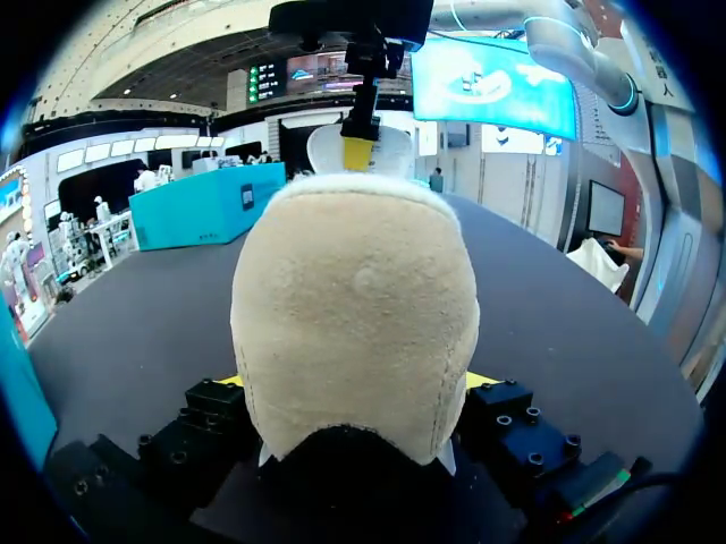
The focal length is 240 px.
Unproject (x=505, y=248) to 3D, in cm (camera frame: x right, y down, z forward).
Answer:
(24.8, -4.9, 35.8)

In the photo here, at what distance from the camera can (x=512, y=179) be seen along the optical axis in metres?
3.284

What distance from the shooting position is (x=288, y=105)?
4.564 metres

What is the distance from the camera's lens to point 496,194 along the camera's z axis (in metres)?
3.849

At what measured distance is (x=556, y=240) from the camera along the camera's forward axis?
1430mm

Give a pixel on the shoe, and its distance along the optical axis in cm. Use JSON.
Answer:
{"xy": [351, 285], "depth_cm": 4.9}

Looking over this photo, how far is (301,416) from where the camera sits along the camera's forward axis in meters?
0.051

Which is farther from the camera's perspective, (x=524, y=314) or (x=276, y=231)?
(x=524, y=314)

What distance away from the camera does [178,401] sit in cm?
11.0

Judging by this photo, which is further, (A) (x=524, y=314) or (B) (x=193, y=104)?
(B) (x=193, y=104)

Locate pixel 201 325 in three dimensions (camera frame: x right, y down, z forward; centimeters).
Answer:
(-14.9, 4.5, 18.5)

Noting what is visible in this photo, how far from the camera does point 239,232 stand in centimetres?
43.2

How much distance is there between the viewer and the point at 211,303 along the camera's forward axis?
0.220 metres

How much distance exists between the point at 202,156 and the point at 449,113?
21.548 ft

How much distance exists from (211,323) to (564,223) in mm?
2083

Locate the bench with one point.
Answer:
(591, 340)

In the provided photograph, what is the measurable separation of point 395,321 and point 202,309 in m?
0.235

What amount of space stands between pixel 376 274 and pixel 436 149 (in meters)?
6.273

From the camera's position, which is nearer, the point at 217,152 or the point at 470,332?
the point at 470,332
